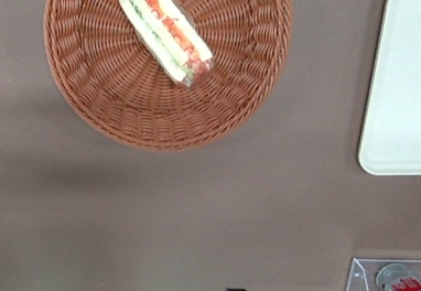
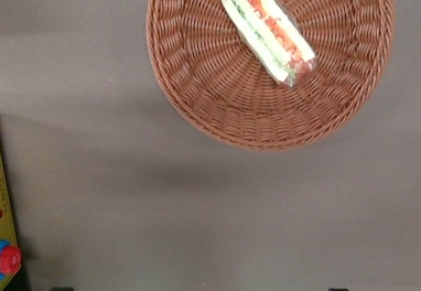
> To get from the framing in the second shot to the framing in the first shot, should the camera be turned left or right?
right
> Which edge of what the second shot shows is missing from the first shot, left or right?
left
